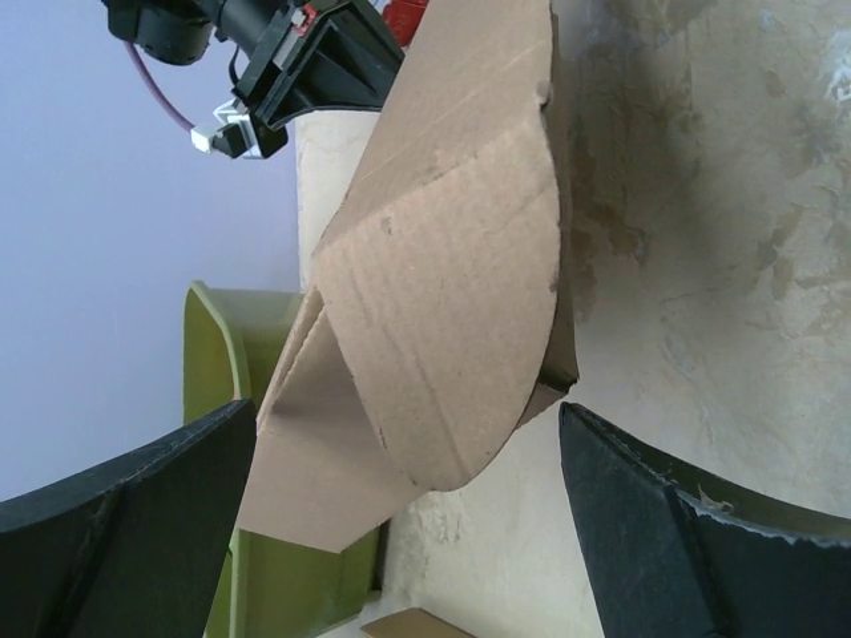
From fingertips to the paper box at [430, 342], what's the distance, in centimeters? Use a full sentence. The gap from the gripper tips to the paper box at [430, 342] is around 5.5cm.
